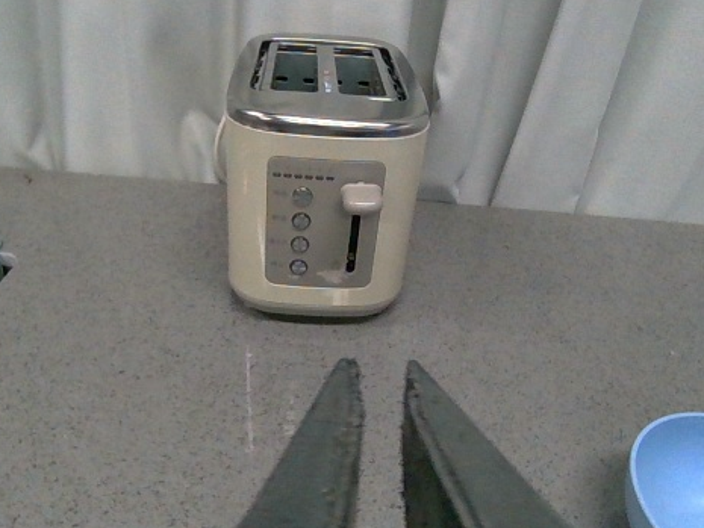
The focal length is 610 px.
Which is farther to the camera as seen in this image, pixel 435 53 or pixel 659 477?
pixel 435 53

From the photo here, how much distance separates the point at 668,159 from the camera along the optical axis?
70.3 centimetres

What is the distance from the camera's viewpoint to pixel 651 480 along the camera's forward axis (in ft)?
1.264

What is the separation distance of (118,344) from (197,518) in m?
0.177

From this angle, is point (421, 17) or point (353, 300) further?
point (421, 17)

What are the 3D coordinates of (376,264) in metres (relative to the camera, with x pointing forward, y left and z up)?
(0.485, -0.019, 0.000)

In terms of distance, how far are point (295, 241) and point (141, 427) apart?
17.4 cm

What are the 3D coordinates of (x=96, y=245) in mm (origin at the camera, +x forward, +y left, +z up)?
(593, 257, 18)

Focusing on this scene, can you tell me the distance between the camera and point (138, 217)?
2.131 feet

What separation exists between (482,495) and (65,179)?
74.5 centimetres

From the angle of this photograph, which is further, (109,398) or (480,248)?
(480,248)

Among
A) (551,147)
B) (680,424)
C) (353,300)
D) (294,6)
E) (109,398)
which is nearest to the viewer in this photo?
(680,424)

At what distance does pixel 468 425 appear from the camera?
83 millimetres

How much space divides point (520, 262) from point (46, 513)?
0.488 metres

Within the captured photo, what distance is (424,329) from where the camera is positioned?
0.529m

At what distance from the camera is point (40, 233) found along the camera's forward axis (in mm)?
604

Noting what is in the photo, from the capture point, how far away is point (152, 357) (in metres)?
0.464

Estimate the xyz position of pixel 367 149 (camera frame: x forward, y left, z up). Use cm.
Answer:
(43.1, -1.0, 8.1)

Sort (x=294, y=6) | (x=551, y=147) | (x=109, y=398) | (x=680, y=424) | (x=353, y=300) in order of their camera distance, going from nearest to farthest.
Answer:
(x=680, y=424) → (x=109, y=398) → (x=353, y=300) → (x=294, y=6) → (x=551, y=147)

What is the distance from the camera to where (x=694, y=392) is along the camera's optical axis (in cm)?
49.7

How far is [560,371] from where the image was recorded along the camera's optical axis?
0.502 m

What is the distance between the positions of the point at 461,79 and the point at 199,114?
11.65 inches
